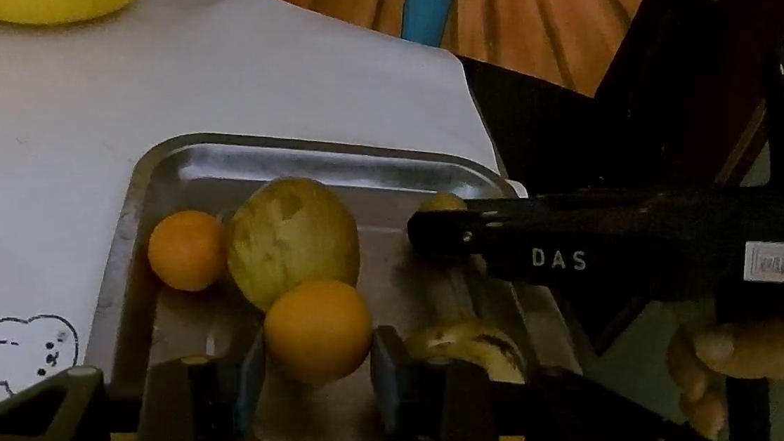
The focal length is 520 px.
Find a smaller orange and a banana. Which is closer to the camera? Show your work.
Smaller orange: pixel (187, 251), depth ~ 19.8 cm
Banana: pixel (475, 345), depth ~ 16.4 cm
Compare the depths: 16.4 < 19.8
Closer to the camera: banana
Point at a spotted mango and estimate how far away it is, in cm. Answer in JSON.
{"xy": [292, 244], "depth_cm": 17.8}
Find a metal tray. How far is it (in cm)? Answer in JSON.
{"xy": [313, 149], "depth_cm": 28.1}
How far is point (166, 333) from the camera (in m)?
0.194
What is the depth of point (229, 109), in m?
0.325
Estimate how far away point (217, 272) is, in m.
0.202
